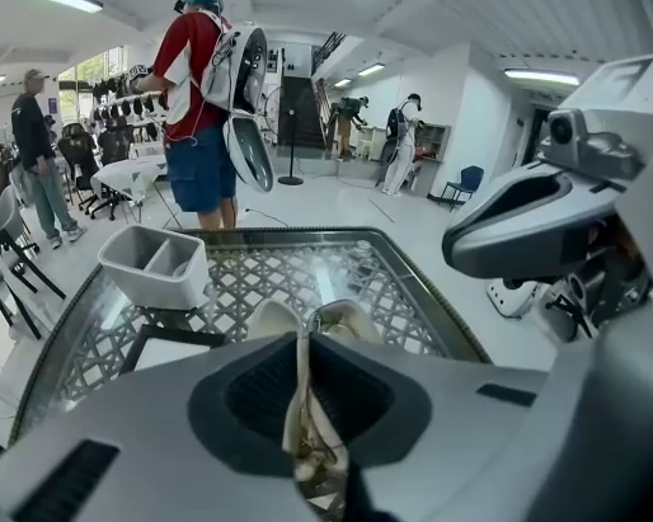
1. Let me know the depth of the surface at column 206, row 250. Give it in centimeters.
Approximately 32.0 centimeters
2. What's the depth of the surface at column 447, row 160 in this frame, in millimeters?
Approximately 2554 millimeters
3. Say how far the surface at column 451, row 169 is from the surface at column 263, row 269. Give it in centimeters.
Approximately 349.9 centimeters
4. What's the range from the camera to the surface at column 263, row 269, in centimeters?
Approximately 32.0 centimeters
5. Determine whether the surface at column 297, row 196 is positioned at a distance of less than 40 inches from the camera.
Nope
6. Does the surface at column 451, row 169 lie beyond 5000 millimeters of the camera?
Nope
